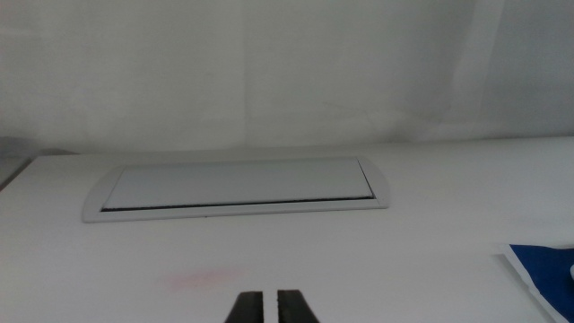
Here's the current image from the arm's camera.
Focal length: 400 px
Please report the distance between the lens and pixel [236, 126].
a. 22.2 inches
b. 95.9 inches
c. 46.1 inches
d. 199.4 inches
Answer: a
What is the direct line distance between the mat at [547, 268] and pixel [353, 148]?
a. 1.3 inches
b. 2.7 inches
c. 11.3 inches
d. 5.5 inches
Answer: c
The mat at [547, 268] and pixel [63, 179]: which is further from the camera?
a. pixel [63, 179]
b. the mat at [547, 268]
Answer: a
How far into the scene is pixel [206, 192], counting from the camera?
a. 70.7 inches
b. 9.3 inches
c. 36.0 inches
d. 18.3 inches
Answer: d
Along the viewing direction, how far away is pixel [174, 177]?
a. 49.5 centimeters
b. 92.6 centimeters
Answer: a
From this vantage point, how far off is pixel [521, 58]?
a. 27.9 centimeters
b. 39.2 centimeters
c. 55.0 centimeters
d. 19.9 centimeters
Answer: c
